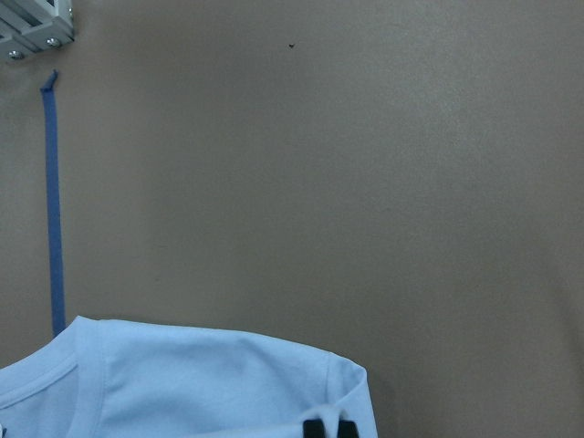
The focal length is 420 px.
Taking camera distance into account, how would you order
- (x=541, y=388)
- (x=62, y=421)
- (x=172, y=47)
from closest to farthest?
(x=541, y=388) → (x=62, y=421) → (x=172, y=47)

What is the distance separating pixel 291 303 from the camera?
0.819ft

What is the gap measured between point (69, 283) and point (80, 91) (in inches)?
5.48

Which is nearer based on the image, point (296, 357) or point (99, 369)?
point (296, 357)

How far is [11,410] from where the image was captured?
27.2 cm

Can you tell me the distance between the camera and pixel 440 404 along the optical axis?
224 mm

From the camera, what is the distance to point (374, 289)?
0.242 meters

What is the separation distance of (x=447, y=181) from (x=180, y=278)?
0.173m

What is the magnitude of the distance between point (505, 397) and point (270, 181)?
0.581ft

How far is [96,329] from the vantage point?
270 mm

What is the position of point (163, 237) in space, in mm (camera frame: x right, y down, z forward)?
(-84, 13, 275)

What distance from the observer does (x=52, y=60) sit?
0.319m

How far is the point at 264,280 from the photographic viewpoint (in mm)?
255

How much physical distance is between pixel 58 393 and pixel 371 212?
0.228 meters

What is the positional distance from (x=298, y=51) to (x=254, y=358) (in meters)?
0.196

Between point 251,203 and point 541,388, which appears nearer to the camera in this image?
point 541,388

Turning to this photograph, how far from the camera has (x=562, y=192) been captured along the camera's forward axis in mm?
230

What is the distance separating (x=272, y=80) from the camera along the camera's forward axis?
279 millimetres

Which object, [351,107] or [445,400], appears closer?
[445,400]

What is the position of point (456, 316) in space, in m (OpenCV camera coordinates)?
(0.089, 0.054, 0.230)

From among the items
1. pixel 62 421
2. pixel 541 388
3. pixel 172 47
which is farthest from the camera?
pixel 172 47

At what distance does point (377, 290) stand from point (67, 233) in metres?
0.212

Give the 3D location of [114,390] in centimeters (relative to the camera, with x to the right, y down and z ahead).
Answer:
(-11.0, 10.7, 26.1)
